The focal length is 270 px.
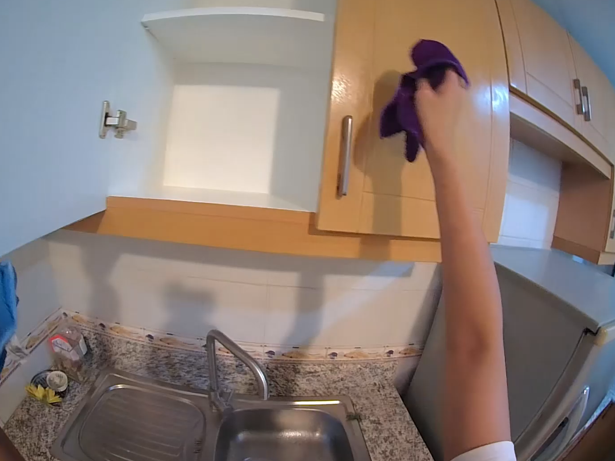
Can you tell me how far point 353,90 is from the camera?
0.361 m

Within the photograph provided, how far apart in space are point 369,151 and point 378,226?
114mm

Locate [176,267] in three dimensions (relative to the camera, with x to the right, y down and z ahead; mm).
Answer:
(-367, 103, 699)

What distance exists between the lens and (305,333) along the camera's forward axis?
796 millimetres

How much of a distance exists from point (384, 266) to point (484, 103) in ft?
1.692

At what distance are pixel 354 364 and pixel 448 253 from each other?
2.327 ft

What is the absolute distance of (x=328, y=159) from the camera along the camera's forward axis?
0.383 metres

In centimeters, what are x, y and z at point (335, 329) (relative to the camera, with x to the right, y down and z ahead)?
(8.6, 30.8, 80.8)

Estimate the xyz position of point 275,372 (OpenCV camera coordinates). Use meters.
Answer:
(-0.103, 0.464, 0.804)

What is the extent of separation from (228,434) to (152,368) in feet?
1.112

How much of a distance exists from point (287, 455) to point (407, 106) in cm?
92.1

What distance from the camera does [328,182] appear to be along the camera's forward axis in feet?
1.271

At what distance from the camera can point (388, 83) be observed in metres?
0.363

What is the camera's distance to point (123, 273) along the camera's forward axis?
0.675 meters

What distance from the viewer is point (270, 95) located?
0.659 metres

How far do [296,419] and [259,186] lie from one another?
30.06 inches

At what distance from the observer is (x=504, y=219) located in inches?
32.15

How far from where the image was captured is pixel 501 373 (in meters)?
0.187
